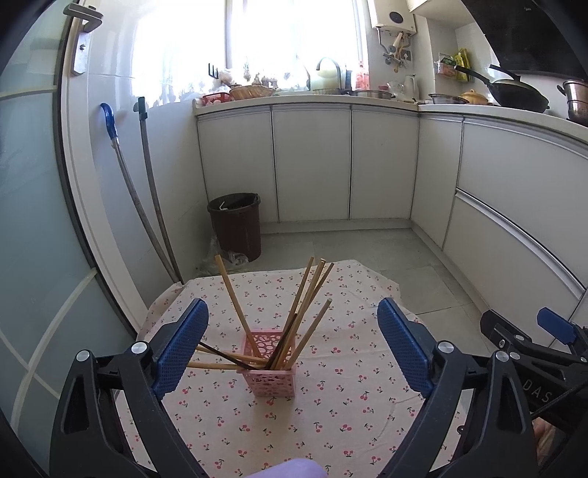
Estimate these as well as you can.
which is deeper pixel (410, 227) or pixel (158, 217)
pixel (410, 227)
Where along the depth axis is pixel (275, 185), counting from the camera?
1201 mm
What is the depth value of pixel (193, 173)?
1039 mm
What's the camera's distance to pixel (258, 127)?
1045 mm
